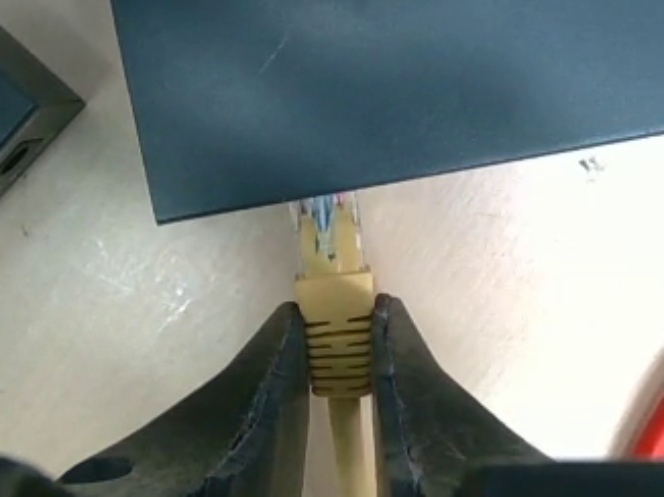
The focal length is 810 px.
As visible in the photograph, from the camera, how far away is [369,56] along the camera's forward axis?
0.120 m

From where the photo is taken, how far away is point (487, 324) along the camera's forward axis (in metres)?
0.157

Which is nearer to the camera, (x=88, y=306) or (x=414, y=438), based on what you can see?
(x=414, y=438)

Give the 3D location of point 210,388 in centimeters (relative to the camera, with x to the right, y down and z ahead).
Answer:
(-1.5, 1.8, 10.3)

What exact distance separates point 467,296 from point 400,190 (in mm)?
25

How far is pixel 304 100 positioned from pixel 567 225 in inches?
2.44

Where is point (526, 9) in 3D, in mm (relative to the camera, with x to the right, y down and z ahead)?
(29, -36, 119)

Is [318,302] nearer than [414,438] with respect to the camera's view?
No

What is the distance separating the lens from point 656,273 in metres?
0.155

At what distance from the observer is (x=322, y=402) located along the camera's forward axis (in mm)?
159

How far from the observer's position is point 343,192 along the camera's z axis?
0.132 metres

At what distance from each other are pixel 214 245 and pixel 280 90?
0.143ft

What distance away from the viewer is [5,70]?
0.416ft

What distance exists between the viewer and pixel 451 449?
0.268 feet

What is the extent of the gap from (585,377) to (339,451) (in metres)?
0.051

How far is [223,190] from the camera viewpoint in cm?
12.2

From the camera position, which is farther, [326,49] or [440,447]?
[326,49]

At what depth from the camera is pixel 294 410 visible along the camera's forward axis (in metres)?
0.111

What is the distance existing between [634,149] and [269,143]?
0.073 m

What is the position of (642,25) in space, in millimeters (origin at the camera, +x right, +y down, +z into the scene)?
(48, -34, 120)

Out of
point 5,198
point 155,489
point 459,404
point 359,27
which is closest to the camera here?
point 155,489

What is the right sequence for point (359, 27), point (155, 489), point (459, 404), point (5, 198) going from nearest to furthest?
point (155, 489) < point (459, 404) < point (359, 27) < point (5, 198)

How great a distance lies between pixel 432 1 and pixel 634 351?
8.3 centimetres
